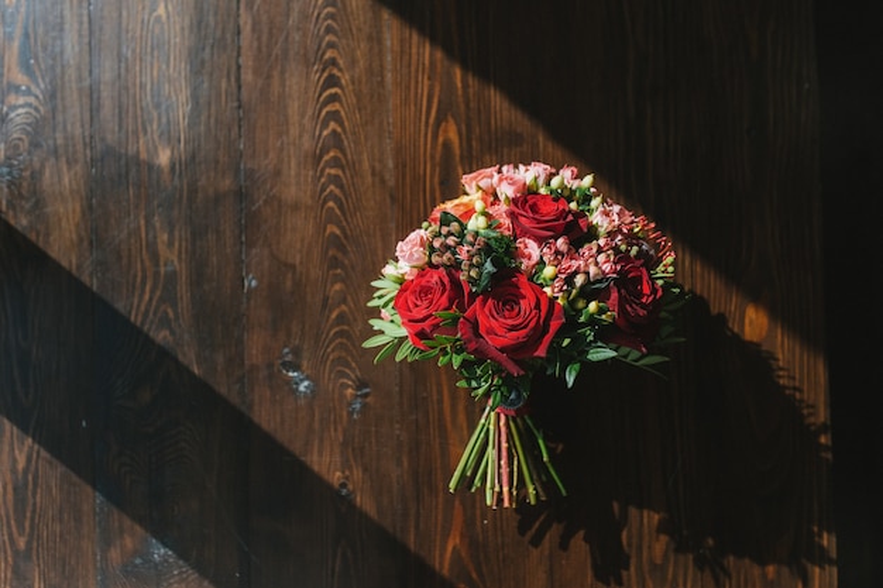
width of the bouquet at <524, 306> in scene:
12.4 inches
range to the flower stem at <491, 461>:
46.1 inches
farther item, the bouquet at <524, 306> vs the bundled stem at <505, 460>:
the bundled stem
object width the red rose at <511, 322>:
3.5 inches
